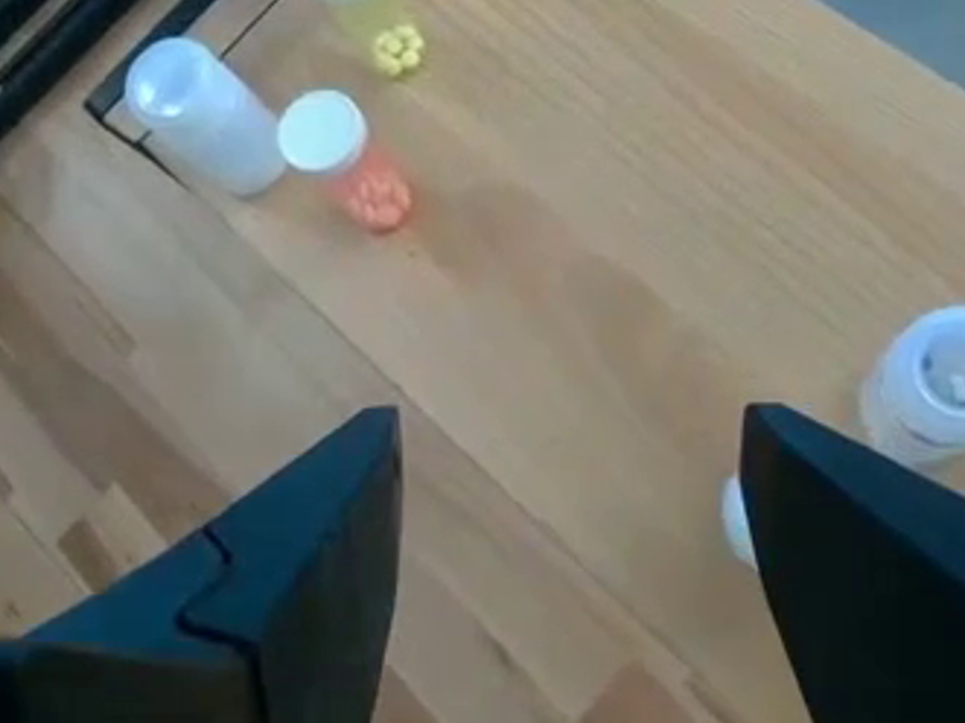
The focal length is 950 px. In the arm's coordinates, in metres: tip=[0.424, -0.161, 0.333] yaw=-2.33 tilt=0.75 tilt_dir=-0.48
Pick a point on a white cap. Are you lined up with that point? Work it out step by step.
White cap: at (325, 123)
Going straight down, the gripper lands at: (689, 555)
Error right in the picture: about -0.095 m
Error up in the picture: about 0.122 m
Picture right, in the arm's axes = (cos(yaw), sin(yaw)) = (cos(-2.33), sin(-2.33)) = (-0.688, -0.725)
Picture up, in the arm's axes = (-sin(yaw), cos(yaw)) = (0.725, -0.688)
Move = error right * picture right + error up * picture up = -0.095 * (-0.688, -0.725) + 0.122 * (0.725, -0.688) = (0.154, -0.015) m
Goal = tip + move = (0.424, -0.161) + (0.154, -0.015) = (0.578, -0.176) m
Distance to move = sqrt(0.154^2 + (-0.015)^2) = 0.155 m
Lined up (within 0.02 m)? 0.155 >= 0.02, so no
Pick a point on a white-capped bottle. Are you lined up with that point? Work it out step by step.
White-capped bottle: at (196, 106)
Going straight down, the gripper lands at: (689, 555)
Error right in the picture: about -0.142 m
Error up in the picture: about 0.137 m
Picture right, in the arm's axes = (cos(yaw), sin(yaw)) = (cos(-2.33), sin(-2.33)) = (-0.688, -0.725)
Picture up, in the arm's axes = (-sin(yaw), cos(yaw)) = (0.725, -0.688)
Move = error right * picture right + error up * picture up = -0.142 * (-0.688, -0.725) + 0.137 * (0.725, -0.688) = (0.197, 0.009) m
Goal = tip + move = (0.424, -0.161) + (0.197, 0.009) = (0.621, -0.152) m
Distance to move = sqrt(0.197^2 + 0.009^2) = 0.197 m
Lined up (within 0.02 m)? 0.197 >= 0.02, so no
